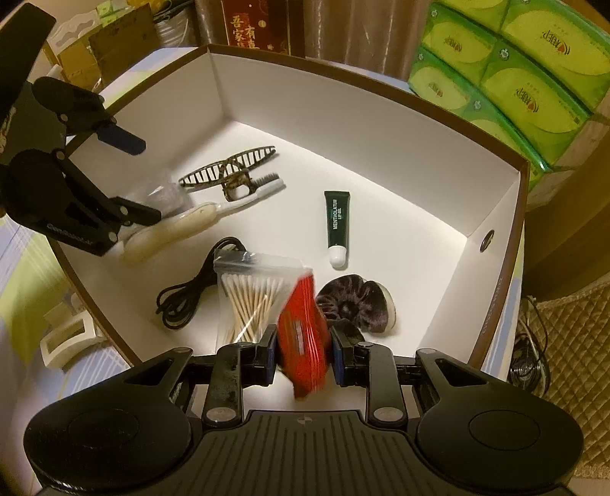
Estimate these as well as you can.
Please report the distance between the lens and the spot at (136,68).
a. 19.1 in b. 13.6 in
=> a. 19.1 in
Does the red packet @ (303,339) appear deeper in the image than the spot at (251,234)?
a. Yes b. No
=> b. No
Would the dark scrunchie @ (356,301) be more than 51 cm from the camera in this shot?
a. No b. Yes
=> a. No
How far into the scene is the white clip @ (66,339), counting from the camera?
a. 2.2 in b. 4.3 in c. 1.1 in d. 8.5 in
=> d. 8.5 in
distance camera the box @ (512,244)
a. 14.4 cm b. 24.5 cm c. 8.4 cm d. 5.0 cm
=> a. 14.4 cm
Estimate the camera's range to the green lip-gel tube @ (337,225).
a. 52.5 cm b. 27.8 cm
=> b. 27.8 cm
